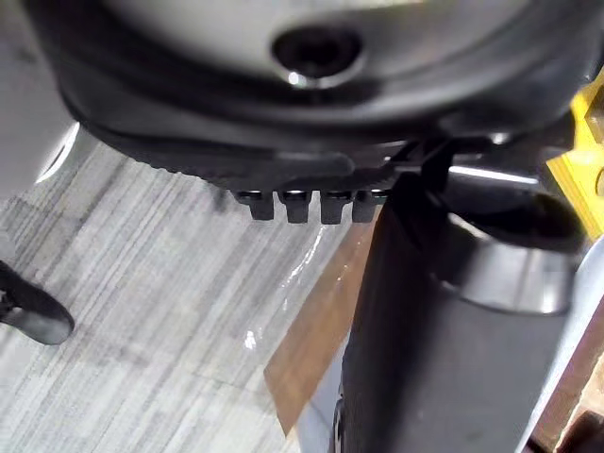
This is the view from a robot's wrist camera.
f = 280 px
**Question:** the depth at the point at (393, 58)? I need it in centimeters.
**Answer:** 4.1

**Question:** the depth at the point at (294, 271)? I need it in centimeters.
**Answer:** 70.8

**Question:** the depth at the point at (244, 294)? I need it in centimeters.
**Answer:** 67.1

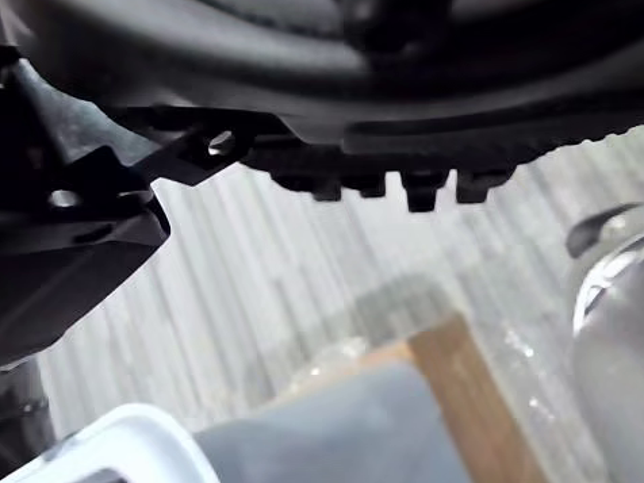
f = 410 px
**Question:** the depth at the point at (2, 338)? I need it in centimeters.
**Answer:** 9.5

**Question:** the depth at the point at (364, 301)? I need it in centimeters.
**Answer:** 75.0

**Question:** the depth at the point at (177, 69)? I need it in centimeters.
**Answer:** 5.7

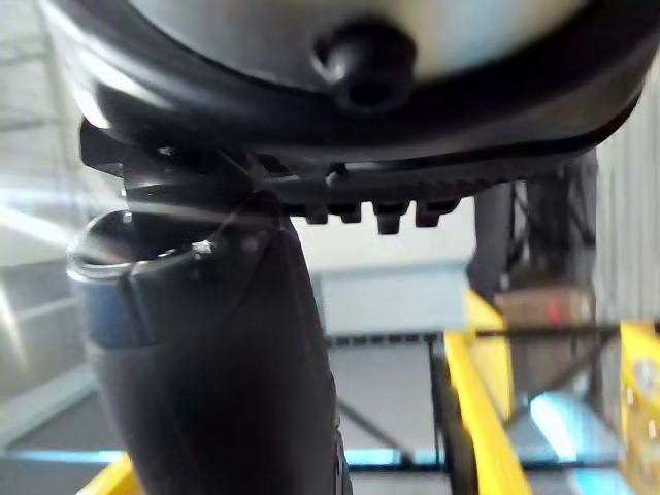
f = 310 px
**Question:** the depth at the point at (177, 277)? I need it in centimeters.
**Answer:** 5.5

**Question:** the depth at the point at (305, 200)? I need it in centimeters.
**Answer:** 7.9

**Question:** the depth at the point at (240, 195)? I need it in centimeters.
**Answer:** 6.3

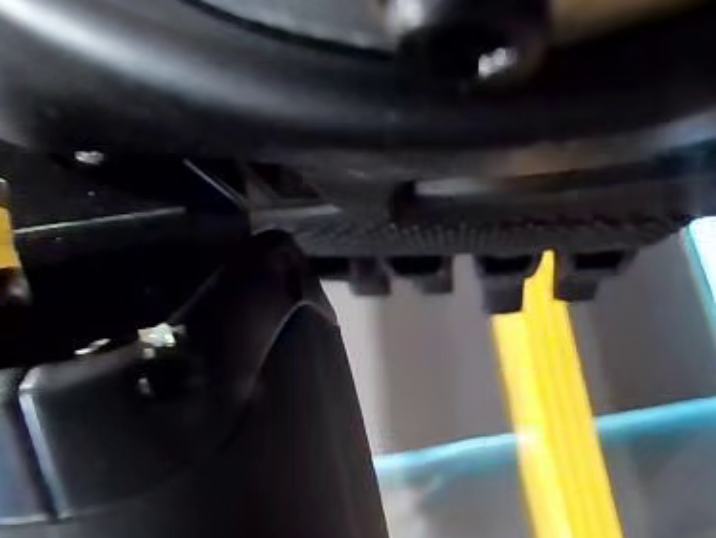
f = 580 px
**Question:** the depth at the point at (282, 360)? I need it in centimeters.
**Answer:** 6.5

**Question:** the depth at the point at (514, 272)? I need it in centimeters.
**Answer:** 10.2

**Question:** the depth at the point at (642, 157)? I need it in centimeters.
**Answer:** 6.1

